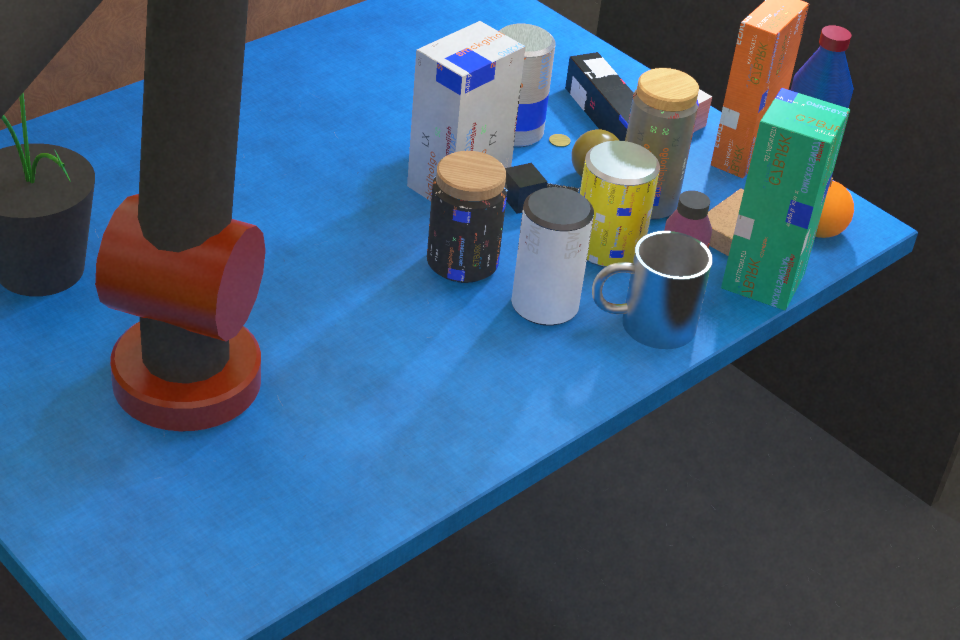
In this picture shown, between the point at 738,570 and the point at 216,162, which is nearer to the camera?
the point at 216,162

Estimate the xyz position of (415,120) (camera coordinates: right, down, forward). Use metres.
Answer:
(-0.066, -0.204, 1.638)

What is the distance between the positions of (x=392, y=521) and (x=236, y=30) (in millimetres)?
419

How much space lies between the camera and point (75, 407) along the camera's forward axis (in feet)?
4.605

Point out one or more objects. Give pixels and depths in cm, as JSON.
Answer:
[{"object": "jar", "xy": [466, 216], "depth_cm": 152.1}]

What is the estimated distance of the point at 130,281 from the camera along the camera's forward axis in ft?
4.312

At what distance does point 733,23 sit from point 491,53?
69.0cm

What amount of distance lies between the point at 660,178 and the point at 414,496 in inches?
18.83

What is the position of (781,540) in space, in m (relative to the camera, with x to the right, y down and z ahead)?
(0.411, 0.301, 2.187)

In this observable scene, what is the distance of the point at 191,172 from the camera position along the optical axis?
1270 millimetres

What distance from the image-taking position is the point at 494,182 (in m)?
1.517

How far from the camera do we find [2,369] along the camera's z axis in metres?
1.432

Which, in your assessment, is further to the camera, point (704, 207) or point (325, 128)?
point (325, 128)

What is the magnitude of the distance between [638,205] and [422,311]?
23.6cm

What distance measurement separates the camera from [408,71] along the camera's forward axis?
6.140 feet

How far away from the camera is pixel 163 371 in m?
1.382

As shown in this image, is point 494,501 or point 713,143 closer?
point 494,501

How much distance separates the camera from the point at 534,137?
5.793ft
